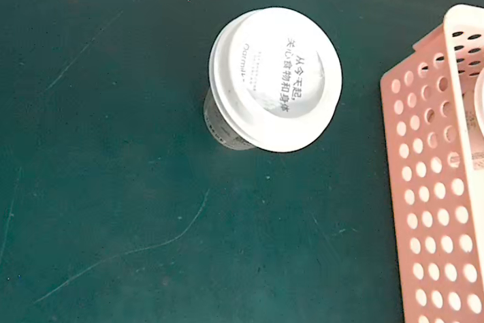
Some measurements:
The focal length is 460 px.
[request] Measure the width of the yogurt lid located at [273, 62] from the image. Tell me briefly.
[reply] Somewhere near 71 millimeters.
